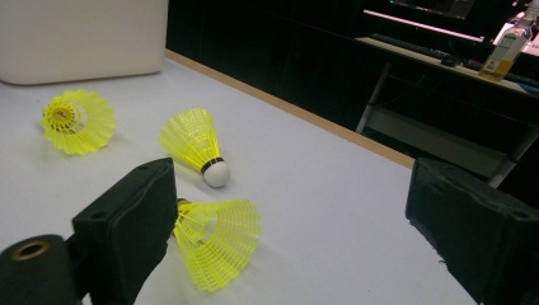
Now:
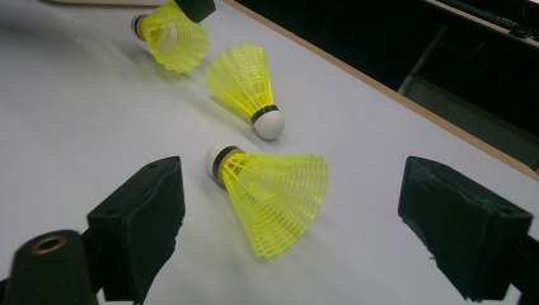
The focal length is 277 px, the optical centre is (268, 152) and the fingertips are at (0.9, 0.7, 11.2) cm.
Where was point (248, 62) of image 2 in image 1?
[194, 124]
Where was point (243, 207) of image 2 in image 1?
[185, 249]
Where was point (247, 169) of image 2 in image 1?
[187, 218]
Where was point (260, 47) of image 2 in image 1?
[204, 110]
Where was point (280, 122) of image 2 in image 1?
[225, 171]
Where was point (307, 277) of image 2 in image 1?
[247, 304]
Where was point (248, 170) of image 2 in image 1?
[188, 218]
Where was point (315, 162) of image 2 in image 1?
[247, 204]
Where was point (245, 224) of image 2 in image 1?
[188, 263]
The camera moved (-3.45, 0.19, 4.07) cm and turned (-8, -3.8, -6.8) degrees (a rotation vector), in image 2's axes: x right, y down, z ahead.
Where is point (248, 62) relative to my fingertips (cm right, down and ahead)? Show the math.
Match in image 1: (194, 124)
Lens distortion: small
Without the rotation = (194, 124) rotated by (8, 3.8, 6.8) degrees = (218, 77)
Shift in x = 218 - 248 = -30 px
Pixels from centre = 218 - 268 = -50 px
Depth = (focal length * move right - pixels from centre * move ahead) / shift = (277 * (-3.45) - (-50) * 4.07) / (-30) = (-955.65 - (-203.5)) / (-30) = -752.15 / (-30) = 25.1 cm
Right of the camera = (x - centre x) * depth / focal length = (248 - 268) * 25.1 / 277 = -1.8 cm
Down from the camera = (y - centre y) * depth / focal length = (62 - 152) * 25.1 / 277 = -8.2 cm
From the fingertips = (right, down, depth) - fingertips = (-1.8, -8.2, 25.1) - (0.9, 0.7, 11.2) = (-2.7, -8.9, 13.9) cm
If I closed now, would that point be between the fingertips? no
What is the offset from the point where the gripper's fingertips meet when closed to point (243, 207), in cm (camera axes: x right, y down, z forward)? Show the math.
Match in image 1: (185, 249)
Lens distortion: small
Without the rotation = (185, 249) rotated by (8, 3.8, 6.8) degrees = (199, 197)
Shift in x = 199 - 243 = -44 px
Pixels from centre = 199 - 268 = -69 px
Depth = (focal length * move right - pixels from centre * move ahead) / shift = (277 * (-3.45) - (-69) * 4.07) / (-44) = (-955.65 - (-280.83)) / (-44) = -674.82 / (-44) = 15.3 cm
Right of the camera = (x - centre x) * depth / focal length = (243 - 268) * 15.3 / 277 = -1.4 cm
Down from the camera = (y - centre y) * depth / focal length = (207 - 152) * 15.3 / 277 = 3.0 cm
From the fingertips = (right, down, depth) - fingertips = (-1.4, 3.0, 15.3) - (0.9, 0.7, 11.2) = (-2.3, 2.3, 4.1) cm
If I closed now, would that point be between the fingertips? no
